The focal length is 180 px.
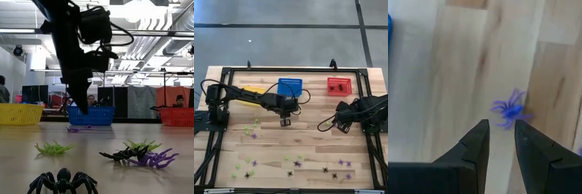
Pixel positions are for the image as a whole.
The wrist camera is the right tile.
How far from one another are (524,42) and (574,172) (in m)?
0.114

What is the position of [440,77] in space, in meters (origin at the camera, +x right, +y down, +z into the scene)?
(-0.039, -0.017, 0.152)

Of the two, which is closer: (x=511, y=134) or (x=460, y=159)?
(x=460, y=159)

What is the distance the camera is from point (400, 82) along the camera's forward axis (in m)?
0.159

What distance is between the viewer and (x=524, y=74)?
140 millimetres

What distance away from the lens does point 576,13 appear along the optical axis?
5.17 inches

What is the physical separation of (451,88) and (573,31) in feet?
0.351

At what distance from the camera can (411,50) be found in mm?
156

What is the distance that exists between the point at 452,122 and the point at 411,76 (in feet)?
0.180

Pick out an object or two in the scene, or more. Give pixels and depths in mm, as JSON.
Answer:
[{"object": "purple spider", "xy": [511, 109], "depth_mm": 142}]

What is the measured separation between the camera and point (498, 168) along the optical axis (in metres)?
0.146

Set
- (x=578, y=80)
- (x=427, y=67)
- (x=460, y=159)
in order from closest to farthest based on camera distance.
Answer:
1. (x=460, y=159)
2. (x=578, y=80)
3. (x=427, y=67)

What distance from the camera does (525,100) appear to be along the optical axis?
0.140 m

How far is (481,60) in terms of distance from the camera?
0.145 meters

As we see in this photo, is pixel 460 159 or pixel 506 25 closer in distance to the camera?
pixel 460 159

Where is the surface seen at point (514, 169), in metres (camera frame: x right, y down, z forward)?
(0.024, 0.060, 0.144)

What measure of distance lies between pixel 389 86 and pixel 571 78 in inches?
6.19

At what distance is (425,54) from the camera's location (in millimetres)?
154
